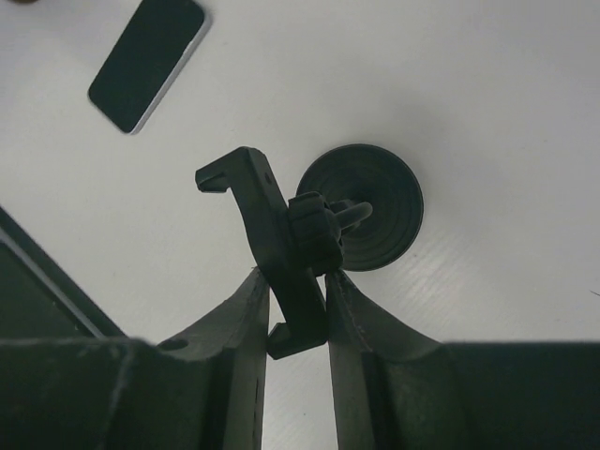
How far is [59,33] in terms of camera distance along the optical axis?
1.273 ft

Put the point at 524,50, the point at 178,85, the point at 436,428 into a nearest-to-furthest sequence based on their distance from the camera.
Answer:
the point at 436,428 < the point at 524,50 < the point at 178,85

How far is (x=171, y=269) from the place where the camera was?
0.380 meters

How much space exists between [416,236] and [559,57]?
179 mm

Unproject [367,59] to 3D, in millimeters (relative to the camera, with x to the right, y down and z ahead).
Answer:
(58, -150, 320)

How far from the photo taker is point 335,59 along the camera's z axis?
326mm

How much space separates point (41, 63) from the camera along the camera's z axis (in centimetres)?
39.6

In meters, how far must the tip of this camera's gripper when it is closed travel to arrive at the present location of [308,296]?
0.024

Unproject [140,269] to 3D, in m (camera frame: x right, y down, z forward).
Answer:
(-0.172, 0.042, 0.389)

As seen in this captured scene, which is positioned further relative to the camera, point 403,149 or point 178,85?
point 178,85

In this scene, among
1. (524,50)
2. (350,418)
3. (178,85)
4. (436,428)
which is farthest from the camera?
(178,85)

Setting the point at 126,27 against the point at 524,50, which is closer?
the point at 524,50

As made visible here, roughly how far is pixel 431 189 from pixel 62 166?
388 mm

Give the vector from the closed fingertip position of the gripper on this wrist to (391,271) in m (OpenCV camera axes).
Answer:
(0.083, 0.020, 0.181)

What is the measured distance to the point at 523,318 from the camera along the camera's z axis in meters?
0.308

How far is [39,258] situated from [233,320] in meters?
0.436

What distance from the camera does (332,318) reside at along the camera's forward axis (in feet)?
0.375

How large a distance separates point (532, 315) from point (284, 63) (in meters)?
0.311

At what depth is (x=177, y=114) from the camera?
0.365 m

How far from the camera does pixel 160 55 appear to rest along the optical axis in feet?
1.178

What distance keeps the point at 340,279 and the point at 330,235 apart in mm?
15

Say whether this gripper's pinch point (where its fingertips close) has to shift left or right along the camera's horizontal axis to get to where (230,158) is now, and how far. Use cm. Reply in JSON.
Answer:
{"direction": "left", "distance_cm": 2.4}

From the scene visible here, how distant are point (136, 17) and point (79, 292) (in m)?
0.301

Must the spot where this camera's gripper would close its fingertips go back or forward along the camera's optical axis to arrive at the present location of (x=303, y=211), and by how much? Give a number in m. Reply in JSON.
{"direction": "back", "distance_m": 0.020}

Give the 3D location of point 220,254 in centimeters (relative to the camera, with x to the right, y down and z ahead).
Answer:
(-8.0, 2.5, 36.6)

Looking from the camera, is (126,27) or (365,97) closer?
(365,97)

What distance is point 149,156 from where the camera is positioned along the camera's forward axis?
0.375m
